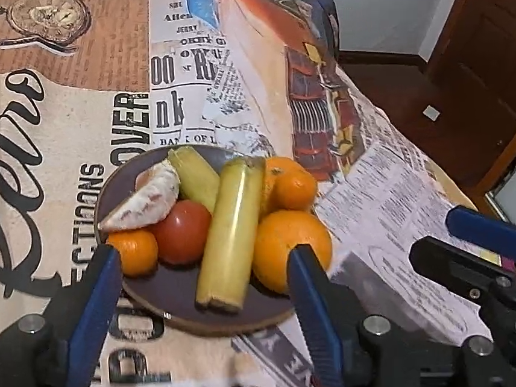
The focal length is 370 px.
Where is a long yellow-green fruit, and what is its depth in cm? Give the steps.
Location: (227, 260)
Endpoints: (218, 306), (248, 158)
Size in the image = √((248 − 218)² + (306 − 158)²) = 151 px
Actual size ≈ 10.5 cm
Distance = focal length × actual size ÷ size in the image = 370 × 10.5 ÷ 151 = 25.7 cm
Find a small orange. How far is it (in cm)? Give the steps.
Location: (137, 246)
Endpoints: (125, 230), (147, 273)
Size in the image = √((147 − 125)² + (273 − 230)²) = 48 px
Actual size ≈ 3.3 cm
Distance = focal length × actual size ÷ size in the image = 370 × 3.3 ÷ 48 = 25.4 cm
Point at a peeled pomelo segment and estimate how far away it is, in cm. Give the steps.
Location: (157, 186)
Endpoints: (132, 194), (162, 219)
Size in the image = √((162 − 132)² + (219 − 194)²) = 39 px
Actual size ≈ 2.6 cm
Distance = focal length × actual size ÷ size in the image = 370 × 2.6 ÷ 39 = 24.7 cm
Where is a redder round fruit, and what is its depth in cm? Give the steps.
Location: (180, 232)
Endpoints: (170, 264), (186, 199)
Size in the image = √((186 − 170)² + (264 − 199)²) = 67 px
Actual size ≈ 4.9 cm
Distance = focal length × actual size ÷ size in the image = 370 × 4.9 ÷ 67 = 27.1 cm
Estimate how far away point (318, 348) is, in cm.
8.0
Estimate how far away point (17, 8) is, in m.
0.457
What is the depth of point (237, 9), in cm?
56.7
